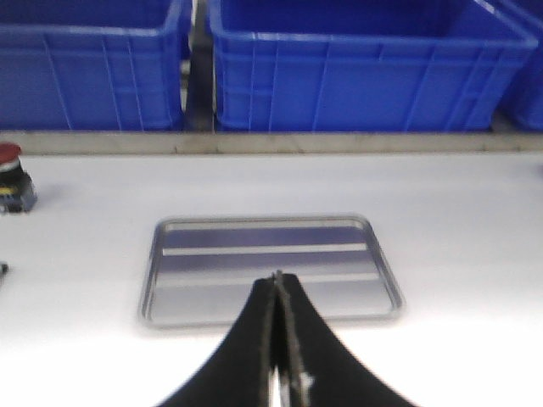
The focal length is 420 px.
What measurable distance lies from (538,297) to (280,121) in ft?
1.202

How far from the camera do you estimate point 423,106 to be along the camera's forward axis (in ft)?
1.943

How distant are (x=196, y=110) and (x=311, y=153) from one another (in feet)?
0.603

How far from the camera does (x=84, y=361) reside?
328mm

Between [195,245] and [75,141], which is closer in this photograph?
[195,245]

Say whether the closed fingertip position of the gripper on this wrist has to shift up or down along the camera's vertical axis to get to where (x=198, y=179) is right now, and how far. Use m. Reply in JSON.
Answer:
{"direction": "up", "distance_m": 0.051}

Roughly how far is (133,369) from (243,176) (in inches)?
11.37

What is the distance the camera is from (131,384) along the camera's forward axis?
1.032ft

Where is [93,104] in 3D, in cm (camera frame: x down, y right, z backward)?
(-11.5, -22.6, -54.3)

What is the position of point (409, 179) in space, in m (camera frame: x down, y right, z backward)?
(-0.020, 0.192, -0.572)

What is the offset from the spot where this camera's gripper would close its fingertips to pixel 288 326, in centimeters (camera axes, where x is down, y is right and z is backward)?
(-0.5, 0.1, 3.0)

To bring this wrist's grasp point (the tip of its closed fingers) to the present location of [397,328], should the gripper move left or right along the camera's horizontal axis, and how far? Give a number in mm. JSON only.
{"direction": "right", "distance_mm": 110}

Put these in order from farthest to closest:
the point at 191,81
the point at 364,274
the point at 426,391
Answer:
1. the point at 191,81
2. the point at 364,274
3. the point at 426,391

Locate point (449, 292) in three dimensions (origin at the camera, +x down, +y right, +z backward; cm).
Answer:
(9.6, 17.5, -40.8)

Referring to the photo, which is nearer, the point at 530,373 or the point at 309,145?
the point at 530,373

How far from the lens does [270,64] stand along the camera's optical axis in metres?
0.525

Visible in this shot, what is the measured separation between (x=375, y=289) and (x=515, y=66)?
1.225 feet

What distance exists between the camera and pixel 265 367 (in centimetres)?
7.2

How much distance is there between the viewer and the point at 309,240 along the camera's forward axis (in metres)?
0.452

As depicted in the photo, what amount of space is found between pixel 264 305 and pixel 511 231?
488mm

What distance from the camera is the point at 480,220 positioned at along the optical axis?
0.506m

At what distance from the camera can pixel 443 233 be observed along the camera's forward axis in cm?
48.2

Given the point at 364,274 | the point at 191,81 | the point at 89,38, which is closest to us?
the point at 364,274

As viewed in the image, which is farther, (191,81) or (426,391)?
(191,81)

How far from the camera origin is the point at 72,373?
32.0 cm

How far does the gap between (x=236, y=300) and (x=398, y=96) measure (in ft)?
1.204

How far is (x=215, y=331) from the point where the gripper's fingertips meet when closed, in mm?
258
